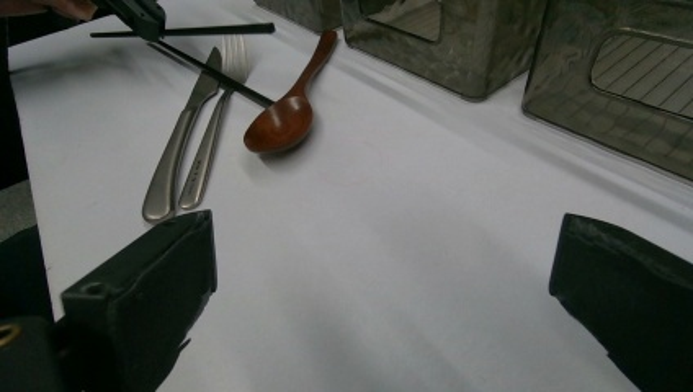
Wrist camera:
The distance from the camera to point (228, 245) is 7 inches.
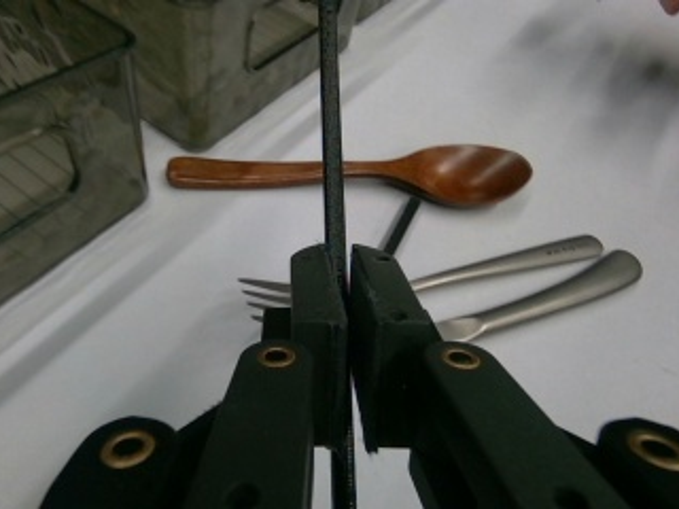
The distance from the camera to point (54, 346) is 6 inches.
